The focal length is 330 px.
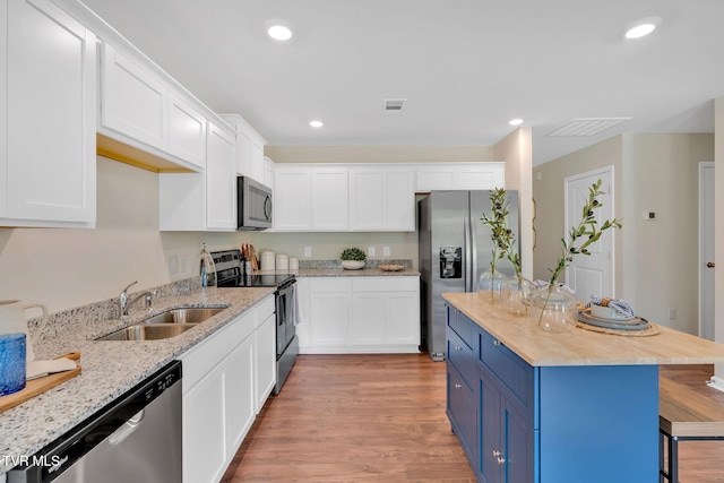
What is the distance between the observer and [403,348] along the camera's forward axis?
369 centimetres

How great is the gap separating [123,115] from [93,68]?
21cm

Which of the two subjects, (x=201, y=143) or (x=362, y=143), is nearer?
(x=201, y=143)

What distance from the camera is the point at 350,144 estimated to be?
13.7 feet

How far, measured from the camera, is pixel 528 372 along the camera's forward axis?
1152mm

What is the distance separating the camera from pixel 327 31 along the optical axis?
1880mm

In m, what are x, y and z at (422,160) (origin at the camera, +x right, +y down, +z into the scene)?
(0.79, -1.06, 4.26)

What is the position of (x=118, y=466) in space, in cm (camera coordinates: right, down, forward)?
(-73, 67, 98)

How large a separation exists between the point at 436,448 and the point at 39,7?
2764mm

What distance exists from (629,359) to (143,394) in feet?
5.28

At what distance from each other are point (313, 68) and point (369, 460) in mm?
2578

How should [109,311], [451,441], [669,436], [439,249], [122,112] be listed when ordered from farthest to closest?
[439,249] > [451,441] > [109,311] > [122,112] > [669,436]

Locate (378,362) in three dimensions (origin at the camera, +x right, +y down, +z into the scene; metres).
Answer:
(0.17, 1.28, 3.45)

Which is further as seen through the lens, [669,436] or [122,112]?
[122,112]

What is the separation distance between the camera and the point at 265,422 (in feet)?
7.74

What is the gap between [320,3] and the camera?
5.44 ft

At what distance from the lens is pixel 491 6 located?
1686 millimetres

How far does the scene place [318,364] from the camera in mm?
3387

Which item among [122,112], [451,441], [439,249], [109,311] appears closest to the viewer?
[122,112]

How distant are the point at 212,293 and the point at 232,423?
3.47 feet

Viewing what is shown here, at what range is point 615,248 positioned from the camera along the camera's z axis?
13.2 ft

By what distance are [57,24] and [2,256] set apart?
907 millimetres

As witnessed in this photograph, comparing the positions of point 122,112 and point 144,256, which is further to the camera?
point 144,256
